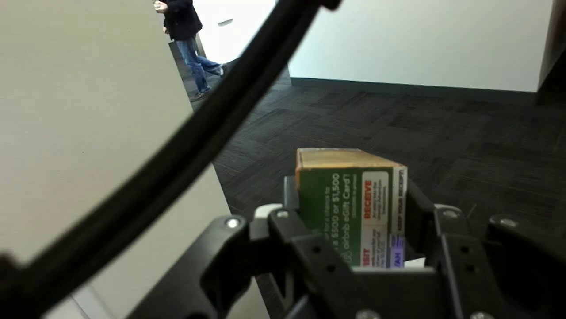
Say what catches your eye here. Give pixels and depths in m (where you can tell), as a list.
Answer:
- person [188,40]
- box [330,190]: 0.149 m

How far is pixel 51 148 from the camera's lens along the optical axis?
0.311 metres

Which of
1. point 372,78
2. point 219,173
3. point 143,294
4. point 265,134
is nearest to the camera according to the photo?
point 143,294

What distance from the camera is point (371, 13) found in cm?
278.8

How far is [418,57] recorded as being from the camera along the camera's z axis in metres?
2.715

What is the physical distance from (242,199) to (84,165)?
169.5cm

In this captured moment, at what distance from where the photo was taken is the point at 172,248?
43.2 cm

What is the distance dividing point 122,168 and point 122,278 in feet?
0.447

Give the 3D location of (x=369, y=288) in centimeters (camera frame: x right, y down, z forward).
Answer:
(2.2, 3.3, 8.3)

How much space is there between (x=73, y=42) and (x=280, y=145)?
2236mm

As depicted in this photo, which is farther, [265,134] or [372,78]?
[372,78]

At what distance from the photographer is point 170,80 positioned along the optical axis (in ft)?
1.216

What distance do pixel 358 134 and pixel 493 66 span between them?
1.101 m

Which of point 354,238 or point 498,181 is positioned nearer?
point 354,238

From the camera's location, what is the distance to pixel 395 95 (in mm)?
2985

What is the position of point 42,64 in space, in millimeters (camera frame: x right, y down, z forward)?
(-217, -86, 291)

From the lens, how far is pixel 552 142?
1900 mm

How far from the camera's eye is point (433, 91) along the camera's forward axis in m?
2.770
